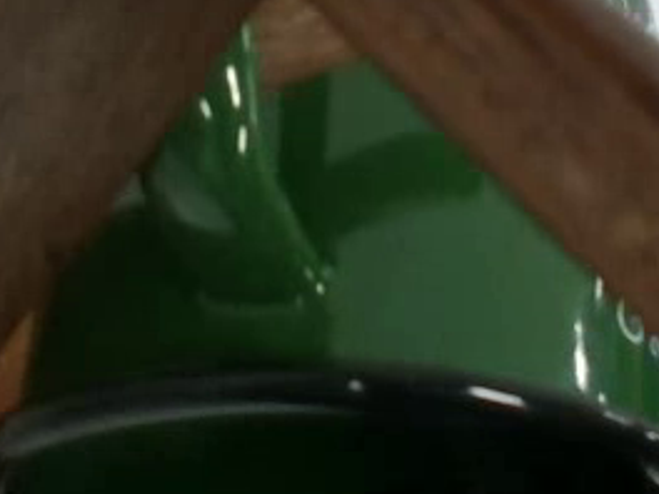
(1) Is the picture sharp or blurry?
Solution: The picture is rather blurry and lacks fine detail.
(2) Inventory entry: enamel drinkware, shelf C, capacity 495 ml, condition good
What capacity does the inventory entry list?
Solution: 495 ml
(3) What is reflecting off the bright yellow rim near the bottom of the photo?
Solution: The rim is black, not yellow; it reflects light.
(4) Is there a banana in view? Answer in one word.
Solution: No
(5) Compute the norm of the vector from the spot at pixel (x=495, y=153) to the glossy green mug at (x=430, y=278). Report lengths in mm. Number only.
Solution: 76
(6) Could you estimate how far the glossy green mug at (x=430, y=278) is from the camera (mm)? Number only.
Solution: 149
